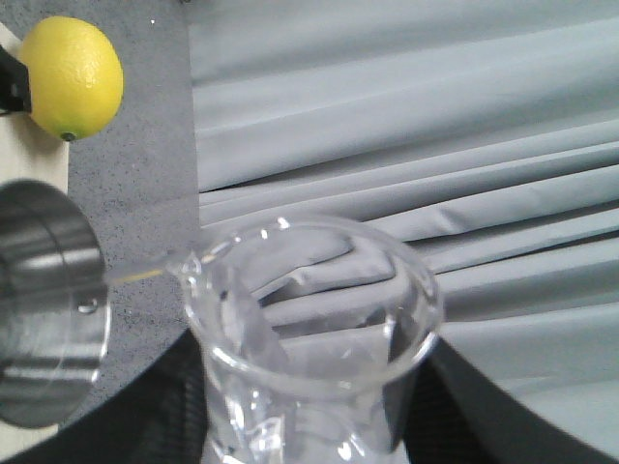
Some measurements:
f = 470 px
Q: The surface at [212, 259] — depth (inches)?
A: 3.8 inches or so.
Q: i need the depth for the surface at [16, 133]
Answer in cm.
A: About 30.8 centimetres.
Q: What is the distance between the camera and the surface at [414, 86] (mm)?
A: It's 710 millimetres away.
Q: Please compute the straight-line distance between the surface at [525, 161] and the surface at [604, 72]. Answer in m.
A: It's about 0.195 metres.
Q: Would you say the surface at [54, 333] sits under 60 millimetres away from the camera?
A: no
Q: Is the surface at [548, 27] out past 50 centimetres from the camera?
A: yes
